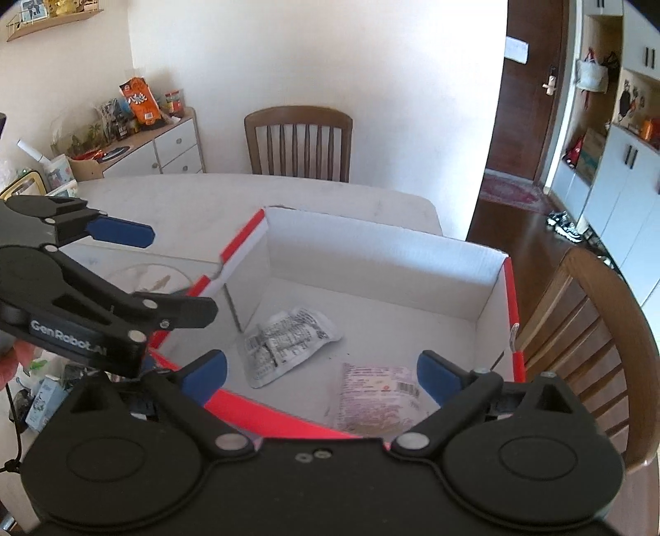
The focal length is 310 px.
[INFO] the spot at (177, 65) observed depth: 1010mm
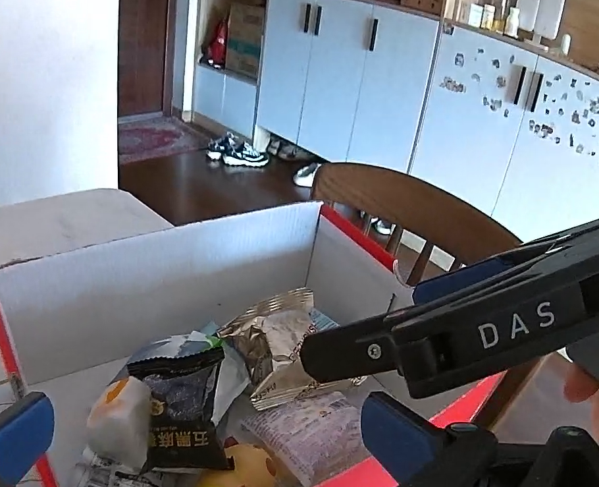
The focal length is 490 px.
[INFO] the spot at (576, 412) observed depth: 1486mm
